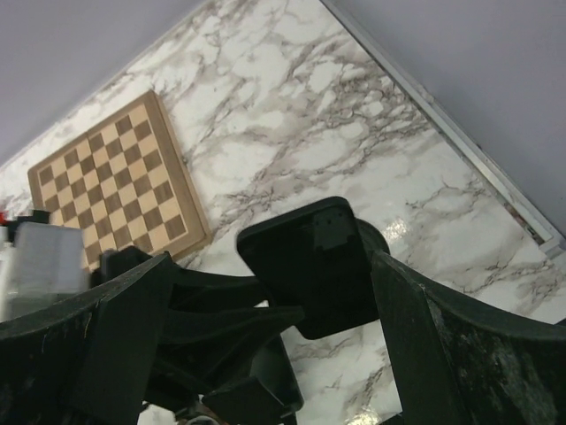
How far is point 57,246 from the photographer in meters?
0.14

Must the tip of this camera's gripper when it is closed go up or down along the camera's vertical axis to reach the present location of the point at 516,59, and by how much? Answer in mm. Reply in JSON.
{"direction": "up", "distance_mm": 165}

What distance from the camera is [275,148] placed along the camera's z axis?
1.715 ft

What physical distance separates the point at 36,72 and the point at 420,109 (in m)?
0.64

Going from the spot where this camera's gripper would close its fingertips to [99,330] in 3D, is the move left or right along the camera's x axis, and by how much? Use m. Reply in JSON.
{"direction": "left", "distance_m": 0.043}

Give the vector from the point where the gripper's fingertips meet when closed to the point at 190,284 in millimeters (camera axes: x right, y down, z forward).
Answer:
(-55, 25, 72)

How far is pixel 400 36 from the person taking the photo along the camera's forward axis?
482mm

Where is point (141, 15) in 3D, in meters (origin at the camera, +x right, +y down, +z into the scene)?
(-0.254, -0.352, 0.607)

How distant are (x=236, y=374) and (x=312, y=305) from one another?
0.231 ft

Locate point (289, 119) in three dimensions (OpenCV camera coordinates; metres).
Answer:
(0.006, -0.143, 0.526)

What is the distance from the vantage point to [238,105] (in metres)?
0.56

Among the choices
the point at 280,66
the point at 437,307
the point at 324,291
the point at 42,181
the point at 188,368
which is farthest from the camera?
the point at 42,181

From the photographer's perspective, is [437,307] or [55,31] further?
[55,31]

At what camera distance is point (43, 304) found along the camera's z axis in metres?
0.13

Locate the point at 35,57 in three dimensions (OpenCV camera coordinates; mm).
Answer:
(-418, -262, 574)

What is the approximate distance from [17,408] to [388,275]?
0.11 metres

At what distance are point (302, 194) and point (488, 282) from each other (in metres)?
0.26

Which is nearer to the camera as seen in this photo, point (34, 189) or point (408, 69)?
point (408, 69)

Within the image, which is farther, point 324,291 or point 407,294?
point 324,291

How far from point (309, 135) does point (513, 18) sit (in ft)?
0.90

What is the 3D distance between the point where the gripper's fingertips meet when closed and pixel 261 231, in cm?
4.5

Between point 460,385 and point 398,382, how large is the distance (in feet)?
0.15

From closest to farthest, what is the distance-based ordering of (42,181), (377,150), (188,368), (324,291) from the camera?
1. (188,368)
2. (324,291)
3. (377,150)
4. (42,181)

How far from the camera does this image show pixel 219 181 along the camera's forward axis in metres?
0.54

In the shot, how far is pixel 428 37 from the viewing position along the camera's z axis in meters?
0.42

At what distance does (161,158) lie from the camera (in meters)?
0.55

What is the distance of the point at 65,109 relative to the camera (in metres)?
0.67
